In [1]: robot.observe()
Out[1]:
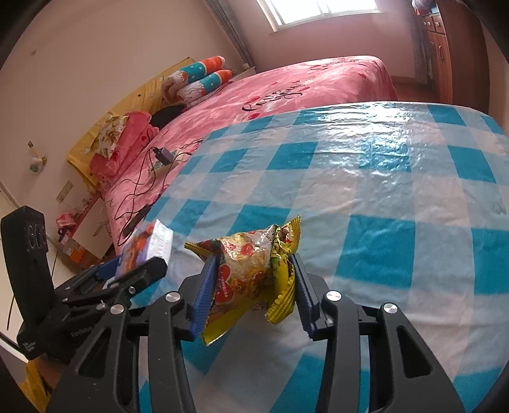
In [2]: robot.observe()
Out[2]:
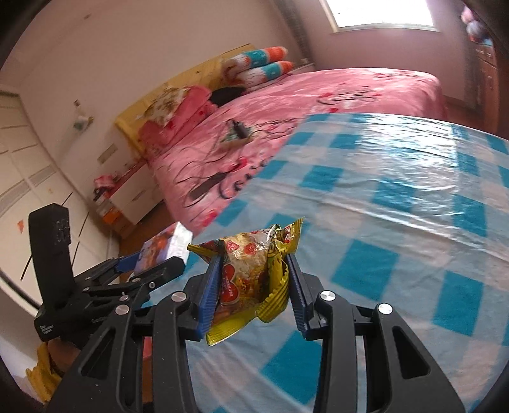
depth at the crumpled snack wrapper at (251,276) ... 4.0 in
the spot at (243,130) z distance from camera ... 29.0 in
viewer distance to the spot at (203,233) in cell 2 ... 12.1 in
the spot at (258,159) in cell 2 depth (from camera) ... 24.6 in
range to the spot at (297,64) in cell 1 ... 49.2 in
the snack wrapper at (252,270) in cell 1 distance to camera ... 4.1 in
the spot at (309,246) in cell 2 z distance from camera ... 8.3 in
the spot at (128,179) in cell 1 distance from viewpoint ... 41.1 in
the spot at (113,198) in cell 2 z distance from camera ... 58.7 in
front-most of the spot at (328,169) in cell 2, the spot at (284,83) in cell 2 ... The spot at (328,169) in cell 2
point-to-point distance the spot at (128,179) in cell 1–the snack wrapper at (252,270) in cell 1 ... 49.7 in
